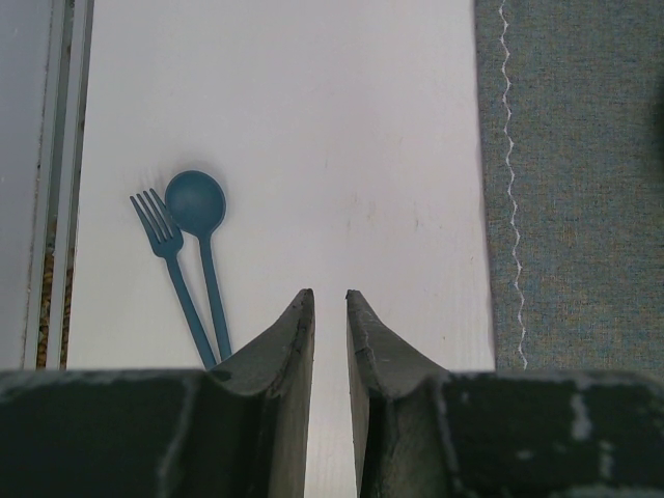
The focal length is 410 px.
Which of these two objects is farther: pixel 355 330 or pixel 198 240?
pixel 198 240

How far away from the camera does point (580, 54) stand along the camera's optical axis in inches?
11.80

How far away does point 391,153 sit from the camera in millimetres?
297

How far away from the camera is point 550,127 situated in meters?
0.30

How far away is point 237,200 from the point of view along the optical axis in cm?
29.6

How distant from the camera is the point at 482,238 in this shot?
29.2 cm

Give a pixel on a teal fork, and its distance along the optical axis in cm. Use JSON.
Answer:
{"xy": [169, 258], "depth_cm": 28.9}

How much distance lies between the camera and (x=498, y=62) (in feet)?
0.98

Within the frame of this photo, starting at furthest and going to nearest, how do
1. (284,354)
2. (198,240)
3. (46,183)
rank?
(46,183) > (198,240) > (284,354)

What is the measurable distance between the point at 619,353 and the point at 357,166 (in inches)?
9.06

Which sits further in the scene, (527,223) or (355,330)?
(527,223)

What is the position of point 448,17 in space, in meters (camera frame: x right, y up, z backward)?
(0.086, 0.176, -0.303)

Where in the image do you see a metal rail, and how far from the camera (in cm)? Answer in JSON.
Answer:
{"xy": [52, 187], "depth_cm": 33.7}

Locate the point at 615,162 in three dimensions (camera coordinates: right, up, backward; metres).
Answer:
(0.206, 0.064, -0.294)

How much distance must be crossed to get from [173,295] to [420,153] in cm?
20.8

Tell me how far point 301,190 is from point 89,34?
205 mm

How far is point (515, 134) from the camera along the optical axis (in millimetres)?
296

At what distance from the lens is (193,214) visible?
0.28 meters

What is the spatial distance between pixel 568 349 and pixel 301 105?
0.26 meters
